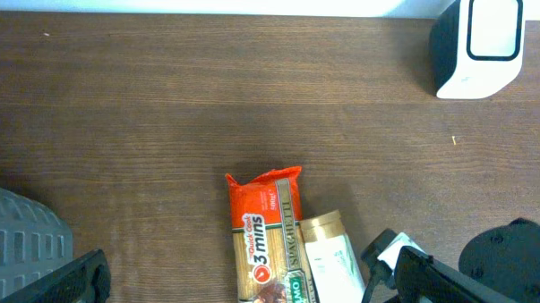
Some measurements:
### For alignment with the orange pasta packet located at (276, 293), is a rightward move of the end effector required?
Yes.

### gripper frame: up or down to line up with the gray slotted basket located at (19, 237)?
It's down in the gripper's frame.

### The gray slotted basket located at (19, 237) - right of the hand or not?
No.

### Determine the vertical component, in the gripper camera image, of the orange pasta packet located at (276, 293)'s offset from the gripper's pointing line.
19.2 cm down.

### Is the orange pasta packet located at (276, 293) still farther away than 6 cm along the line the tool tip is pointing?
Yes.

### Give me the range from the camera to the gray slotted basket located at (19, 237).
The depth is 23.2 cm.

